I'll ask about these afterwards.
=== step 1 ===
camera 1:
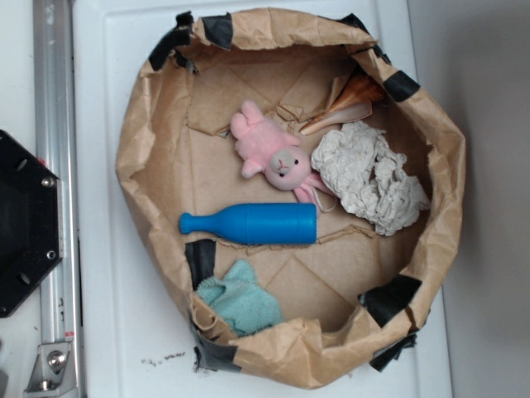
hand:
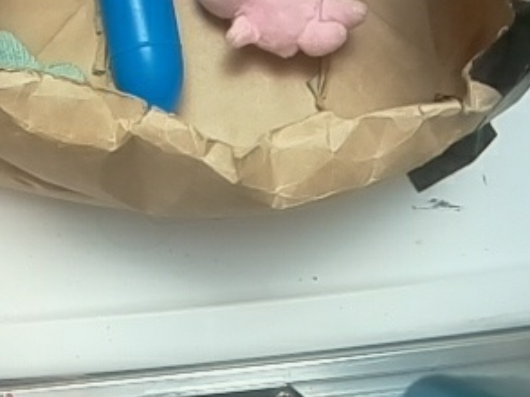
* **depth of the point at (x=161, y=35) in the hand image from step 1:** 26.0 centimeters.
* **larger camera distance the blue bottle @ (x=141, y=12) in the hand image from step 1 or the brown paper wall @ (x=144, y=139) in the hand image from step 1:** The blue bottle.
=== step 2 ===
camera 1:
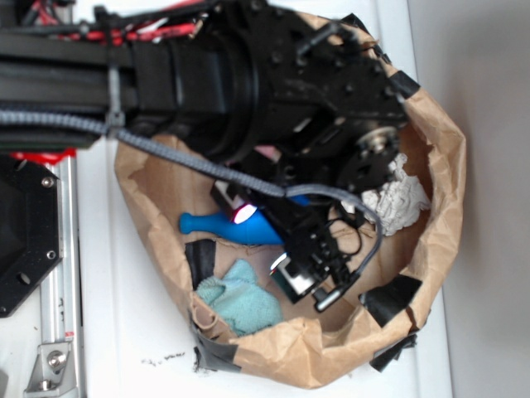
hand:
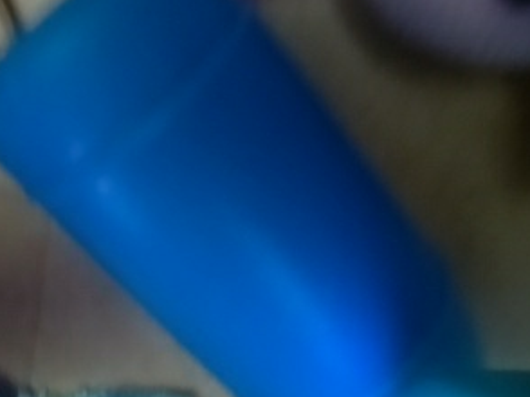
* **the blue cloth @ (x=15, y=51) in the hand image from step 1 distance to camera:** 25.7 centimeters.
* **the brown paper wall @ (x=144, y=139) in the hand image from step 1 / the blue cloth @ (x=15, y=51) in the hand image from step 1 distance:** 13.0 centimeters.
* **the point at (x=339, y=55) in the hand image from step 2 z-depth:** 9.2 centimeters.
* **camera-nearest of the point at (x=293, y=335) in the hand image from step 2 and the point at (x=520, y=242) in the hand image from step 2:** The point at (x=293, y=335) in the hand image from step 2.
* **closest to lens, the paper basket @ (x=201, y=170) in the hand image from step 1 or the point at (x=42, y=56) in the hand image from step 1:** The paper basket @ (x=201, y=170) in the hand image from step 1.
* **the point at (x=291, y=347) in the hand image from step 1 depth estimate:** 28.8 centimeters.
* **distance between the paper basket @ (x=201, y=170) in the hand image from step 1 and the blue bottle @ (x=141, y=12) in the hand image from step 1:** 11.7 centimeters.
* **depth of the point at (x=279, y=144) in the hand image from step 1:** 17.9 centimeters.
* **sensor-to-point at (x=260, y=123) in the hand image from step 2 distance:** 6.3 centimeters.
